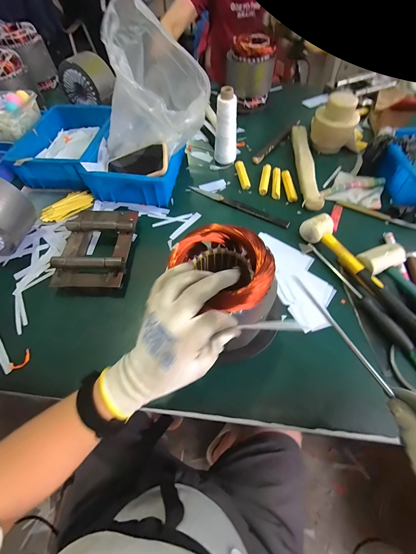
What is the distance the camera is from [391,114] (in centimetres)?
73.8

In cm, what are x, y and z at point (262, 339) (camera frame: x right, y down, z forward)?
(9.3, 10.8, 42.3)

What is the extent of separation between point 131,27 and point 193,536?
86.2 cm

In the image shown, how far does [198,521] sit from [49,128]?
3.116 ft

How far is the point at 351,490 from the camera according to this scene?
0.877m

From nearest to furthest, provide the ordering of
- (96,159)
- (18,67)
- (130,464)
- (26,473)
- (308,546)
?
(26,473) < (130,464) < (96,159) < (18,67) < (308,546)

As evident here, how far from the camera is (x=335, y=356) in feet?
1.336

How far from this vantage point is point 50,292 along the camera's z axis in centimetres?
48.4

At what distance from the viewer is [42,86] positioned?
37.41 inches

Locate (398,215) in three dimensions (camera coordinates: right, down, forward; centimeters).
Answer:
(43.8, -14.2, 56.8)

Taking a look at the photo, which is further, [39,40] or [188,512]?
[39,40]

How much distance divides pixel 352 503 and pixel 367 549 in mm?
124

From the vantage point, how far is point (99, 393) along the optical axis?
25.5 cm

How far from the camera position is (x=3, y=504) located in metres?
0.236

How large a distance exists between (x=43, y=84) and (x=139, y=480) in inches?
52.09

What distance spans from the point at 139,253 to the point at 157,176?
174 millimetres

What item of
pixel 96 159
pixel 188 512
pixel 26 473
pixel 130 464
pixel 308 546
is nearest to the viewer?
pixel 26 473

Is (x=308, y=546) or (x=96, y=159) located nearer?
(x=96, y=159)

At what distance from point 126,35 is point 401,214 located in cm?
69.1

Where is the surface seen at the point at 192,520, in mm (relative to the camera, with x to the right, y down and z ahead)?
(-22, 360, 364)

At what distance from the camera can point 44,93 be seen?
37.95 inches

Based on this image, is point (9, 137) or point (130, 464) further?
point (9, 137)

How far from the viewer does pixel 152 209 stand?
60.5 cm
